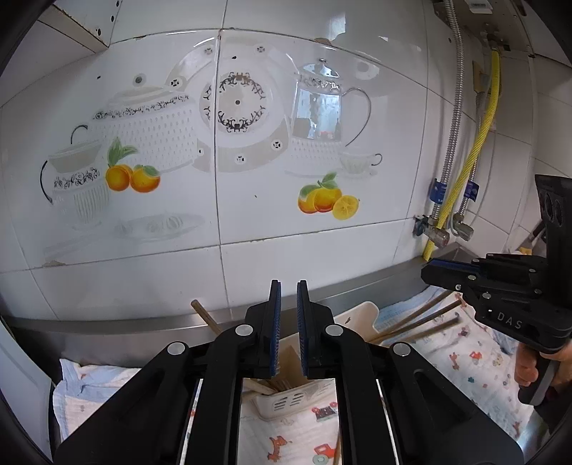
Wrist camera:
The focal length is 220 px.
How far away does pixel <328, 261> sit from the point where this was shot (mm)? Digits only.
344

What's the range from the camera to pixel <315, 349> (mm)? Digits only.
72

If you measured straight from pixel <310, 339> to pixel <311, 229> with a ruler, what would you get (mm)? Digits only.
231

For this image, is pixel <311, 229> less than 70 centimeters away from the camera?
Yes

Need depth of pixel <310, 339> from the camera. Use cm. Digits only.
7.6

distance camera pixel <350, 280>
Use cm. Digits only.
38.5

